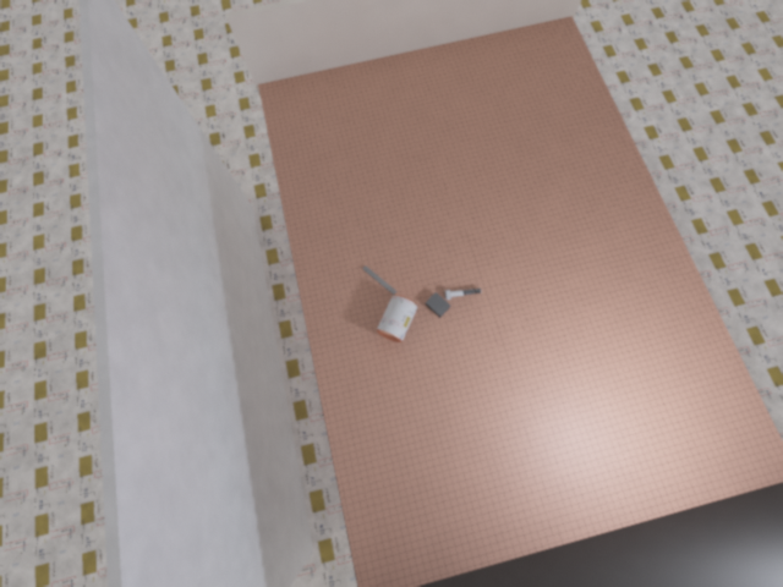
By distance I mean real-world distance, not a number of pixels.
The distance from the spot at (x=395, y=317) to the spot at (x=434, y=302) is 129 mm.
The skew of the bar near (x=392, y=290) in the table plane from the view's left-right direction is 41°.
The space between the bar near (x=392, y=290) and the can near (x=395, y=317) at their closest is 19 mm.
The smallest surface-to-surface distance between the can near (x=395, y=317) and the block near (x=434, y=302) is 28 mm.
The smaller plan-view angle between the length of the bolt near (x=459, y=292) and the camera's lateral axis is 7°.
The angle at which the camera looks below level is 73°.
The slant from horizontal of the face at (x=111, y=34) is 90°.
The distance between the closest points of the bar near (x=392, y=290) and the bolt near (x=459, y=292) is 133 mm.
